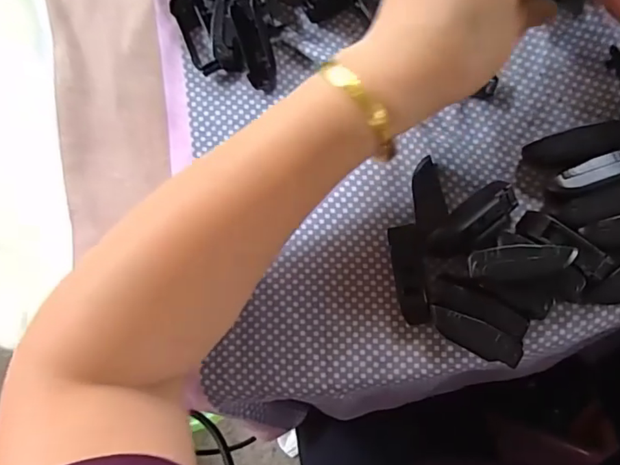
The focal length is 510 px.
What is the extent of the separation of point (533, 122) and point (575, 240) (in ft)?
0.26

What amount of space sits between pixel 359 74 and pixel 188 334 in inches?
5.81

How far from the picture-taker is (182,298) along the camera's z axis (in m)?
0.26

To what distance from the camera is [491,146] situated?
0.30 metres

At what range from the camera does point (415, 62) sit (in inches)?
9.09

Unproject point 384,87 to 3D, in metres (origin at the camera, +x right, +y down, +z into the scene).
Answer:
(0.035, -0.064, 0.234)

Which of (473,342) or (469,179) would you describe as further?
(469,179)

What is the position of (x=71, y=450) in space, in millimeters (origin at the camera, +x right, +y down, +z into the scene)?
(-97, 93, 234)

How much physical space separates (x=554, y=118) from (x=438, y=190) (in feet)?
0.27

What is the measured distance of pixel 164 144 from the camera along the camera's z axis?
1.173 ft

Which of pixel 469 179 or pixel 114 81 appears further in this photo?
pixel 114 81

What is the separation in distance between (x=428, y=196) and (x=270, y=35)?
0.15m

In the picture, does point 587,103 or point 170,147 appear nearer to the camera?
point 587,103

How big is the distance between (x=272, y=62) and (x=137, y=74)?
0.09 m

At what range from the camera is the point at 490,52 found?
0.787 ft

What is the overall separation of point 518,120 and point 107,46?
26.8cm

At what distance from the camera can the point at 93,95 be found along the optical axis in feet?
1.23

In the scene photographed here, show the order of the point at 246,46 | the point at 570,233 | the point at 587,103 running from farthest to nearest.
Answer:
the point at 246,46, the point at 587,103, the point at 570,233

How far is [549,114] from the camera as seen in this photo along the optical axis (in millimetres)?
289

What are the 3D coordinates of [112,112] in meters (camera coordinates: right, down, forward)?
(-0.119, -0.074, 0.370)

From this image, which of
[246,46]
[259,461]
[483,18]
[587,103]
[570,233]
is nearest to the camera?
[483,18]

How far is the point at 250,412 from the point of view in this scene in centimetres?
35.7

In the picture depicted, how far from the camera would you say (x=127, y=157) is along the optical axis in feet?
1.18
